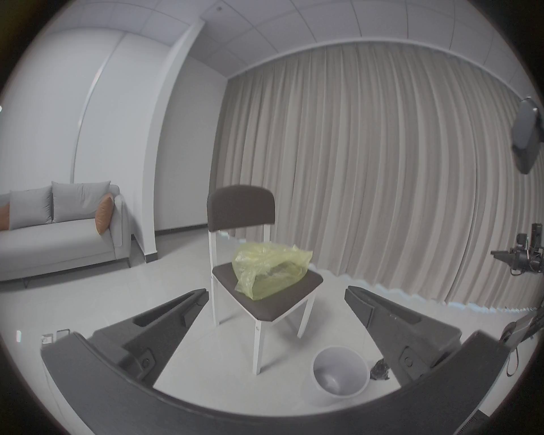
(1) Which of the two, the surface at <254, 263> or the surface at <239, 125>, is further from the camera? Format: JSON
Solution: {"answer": "surface at <239, 125>"}
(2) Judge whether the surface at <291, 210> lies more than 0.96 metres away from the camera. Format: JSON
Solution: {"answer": true}
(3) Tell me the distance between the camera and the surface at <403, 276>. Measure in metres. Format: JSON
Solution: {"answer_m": 1.09}
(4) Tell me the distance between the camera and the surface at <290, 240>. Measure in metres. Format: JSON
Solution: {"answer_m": 1.70}
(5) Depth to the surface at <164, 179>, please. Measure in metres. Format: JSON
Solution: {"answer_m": 1.75}
